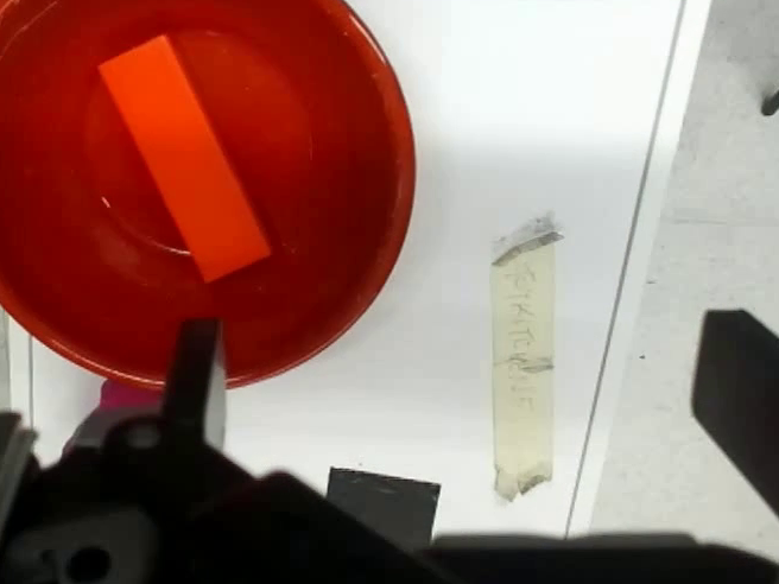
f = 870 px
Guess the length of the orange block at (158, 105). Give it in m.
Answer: My estimate is 0.089 m.
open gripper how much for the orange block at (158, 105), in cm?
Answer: Maybe 2.8 cm.
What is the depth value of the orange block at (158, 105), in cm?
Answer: I'd say 31.8 cm.
